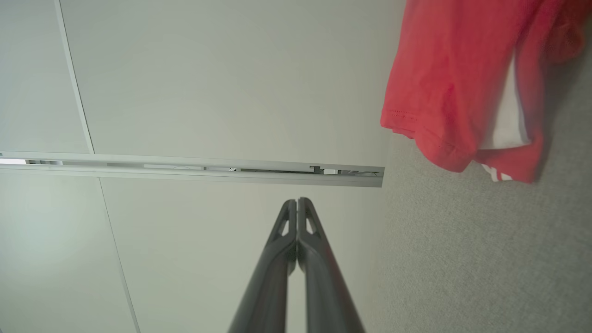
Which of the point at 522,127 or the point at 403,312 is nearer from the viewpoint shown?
the point at 522,127

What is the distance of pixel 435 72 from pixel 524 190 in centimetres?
10.4

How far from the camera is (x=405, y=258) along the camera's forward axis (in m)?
0.32

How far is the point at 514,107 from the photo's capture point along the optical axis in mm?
135

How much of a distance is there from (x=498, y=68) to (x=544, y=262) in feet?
0.40

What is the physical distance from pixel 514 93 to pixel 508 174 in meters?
0.06

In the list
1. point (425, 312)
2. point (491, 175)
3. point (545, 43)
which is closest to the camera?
point (545, 43)

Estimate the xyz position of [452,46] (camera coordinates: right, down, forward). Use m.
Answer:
(0.110, -0.084, 0.155)

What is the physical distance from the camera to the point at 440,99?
170 millimetres

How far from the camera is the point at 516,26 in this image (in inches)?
4.91

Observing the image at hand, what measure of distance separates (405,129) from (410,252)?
0.564ft

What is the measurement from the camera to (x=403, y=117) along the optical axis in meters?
0.23

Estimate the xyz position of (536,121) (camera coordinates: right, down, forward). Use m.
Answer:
(0.151, -0.028, 0.134)

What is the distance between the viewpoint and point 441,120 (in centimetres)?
16.8

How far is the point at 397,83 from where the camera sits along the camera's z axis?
0.23 metres

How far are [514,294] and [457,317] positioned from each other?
0.07 m

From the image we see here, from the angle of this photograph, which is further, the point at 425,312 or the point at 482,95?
the point at 425,312

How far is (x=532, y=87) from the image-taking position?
5.05 inches

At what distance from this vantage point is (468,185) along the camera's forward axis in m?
0.20

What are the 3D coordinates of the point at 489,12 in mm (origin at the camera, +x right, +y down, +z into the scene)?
(122, -96, 135)

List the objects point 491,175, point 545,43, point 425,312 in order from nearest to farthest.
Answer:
point 545,43 < point 491,175 < point 425,312

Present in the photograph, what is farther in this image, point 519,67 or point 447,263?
point 447,263

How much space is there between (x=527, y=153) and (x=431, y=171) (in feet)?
0.40
